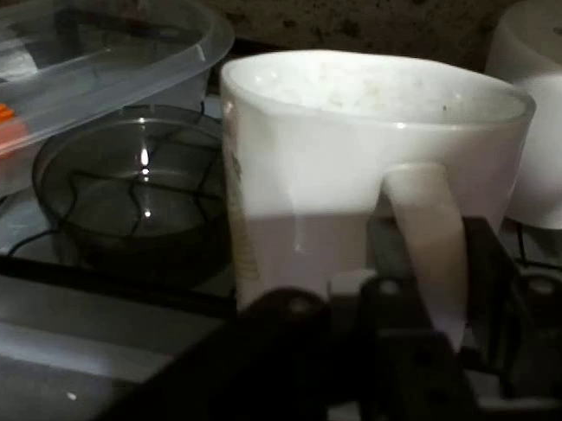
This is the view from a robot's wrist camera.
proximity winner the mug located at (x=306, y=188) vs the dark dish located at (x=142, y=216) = The mug.
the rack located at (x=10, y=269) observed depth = 28.2 cm.
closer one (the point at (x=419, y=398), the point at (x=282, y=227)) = The point at (x=419, y=398).
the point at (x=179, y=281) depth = 30.1 cm.
